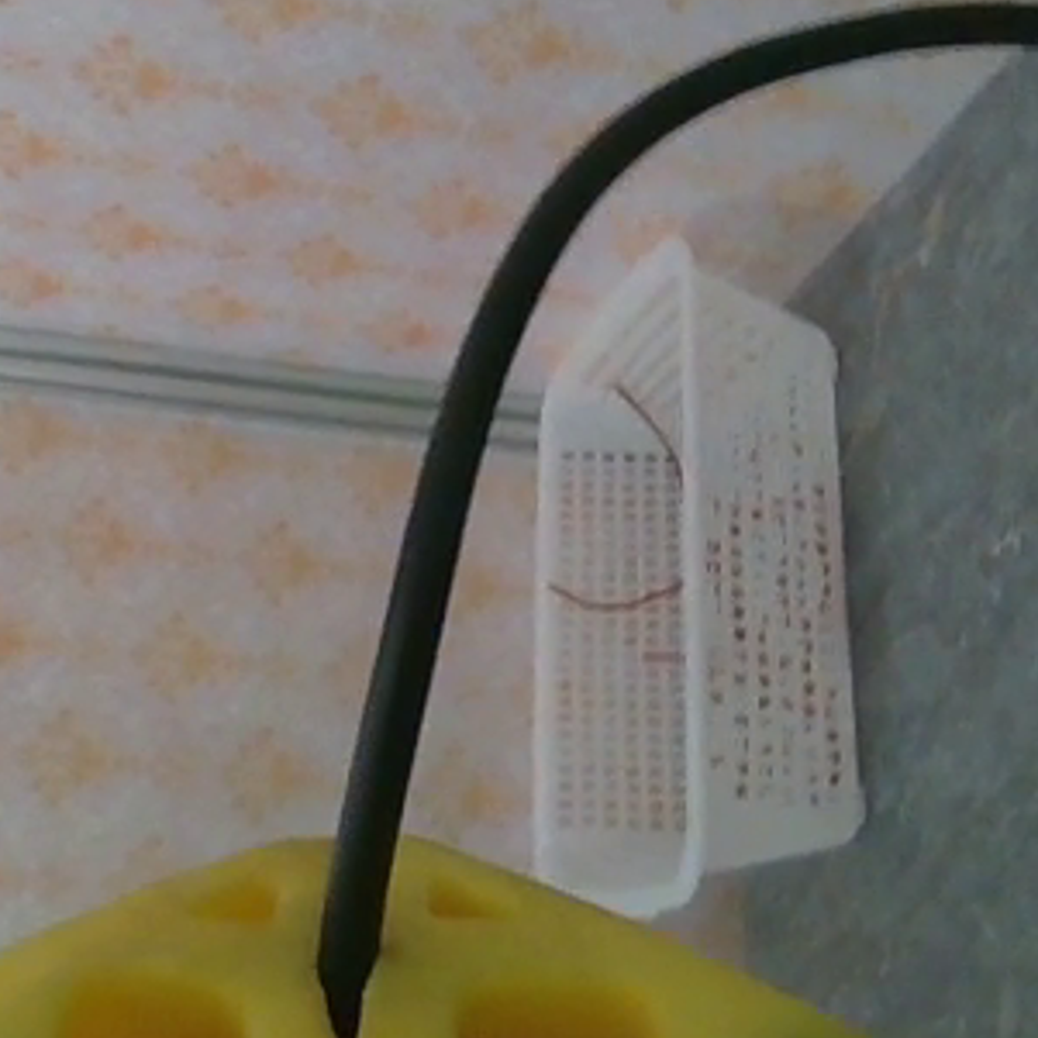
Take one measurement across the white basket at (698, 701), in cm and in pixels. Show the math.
Actual size ≈ 29.7 cm
Edges: (700, 274), (700, 874)
Apparent size = 874 - 274 = 600 px
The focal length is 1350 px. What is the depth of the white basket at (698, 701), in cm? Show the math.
Depth = focal length × actual size / apparent size = 1350 × 29.7 / 600 = 66.8 cm
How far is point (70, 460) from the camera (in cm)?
90.9
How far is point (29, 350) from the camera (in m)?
0.910
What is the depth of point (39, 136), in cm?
72.5
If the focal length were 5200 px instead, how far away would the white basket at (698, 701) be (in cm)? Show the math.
Depth = focal length × actual size / apparent size = 5200 × 29.7 / 600 = 257.4 cm
